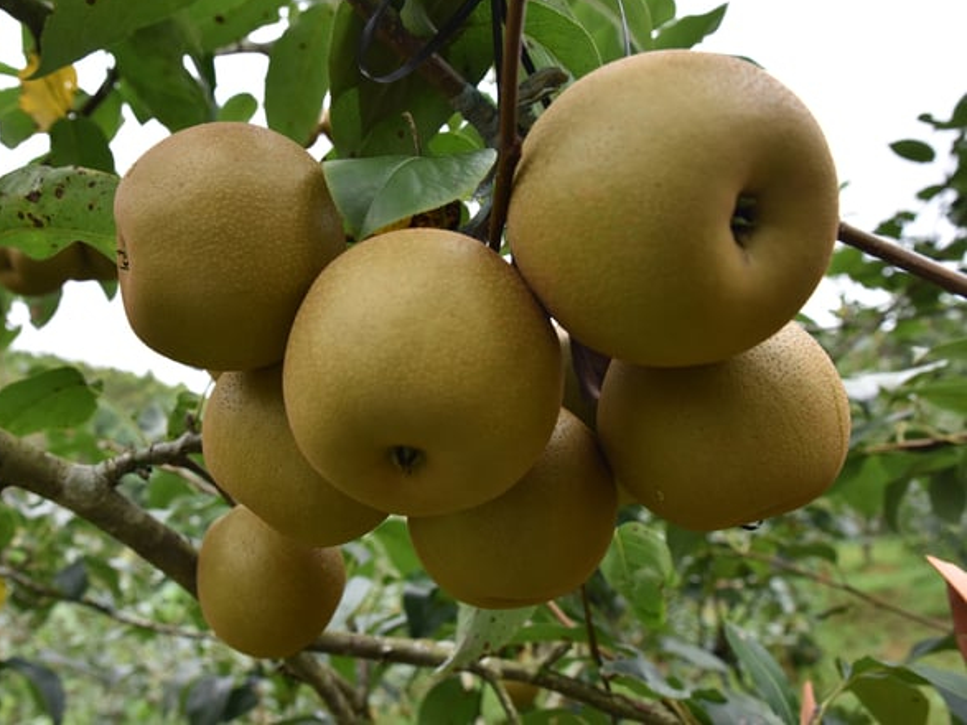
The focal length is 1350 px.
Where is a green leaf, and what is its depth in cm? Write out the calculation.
Pixel: (401, 187)
Opposite edges: (333, 200), (491, 165)
Apparent size = sqrt((491 - 333)**2 + (200 - 165)**2) = 162 px
Actual size ~ 5.0 cm
Depth = focal length * actual size / apparent size = 1350 * 5.0 / 162 = 41.7 cm
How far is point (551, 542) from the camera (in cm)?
43.3
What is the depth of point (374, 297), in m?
0.383
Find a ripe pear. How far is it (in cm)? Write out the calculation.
Pixel: (672, 208)
Opposite edges: (514, 254), (831, 162)
Apparent size = sqrt((831 - 514)**2 + (254 - 162)**2) = 330 px
Actual size ~ 9.1 cm
Depth = focal length * actual size / apparent size = 1350 * 9.1 / 330 = 37.2 cm
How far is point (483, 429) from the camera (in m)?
0.380
